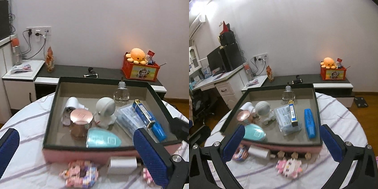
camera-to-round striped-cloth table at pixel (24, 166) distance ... 20.7 cm
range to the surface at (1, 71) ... 96.1 cm
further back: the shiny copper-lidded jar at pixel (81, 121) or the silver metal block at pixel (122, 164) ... The shiny copper-lidded jar
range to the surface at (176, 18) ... 114.4 cm
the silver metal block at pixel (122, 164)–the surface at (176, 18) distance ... 157.3 cm
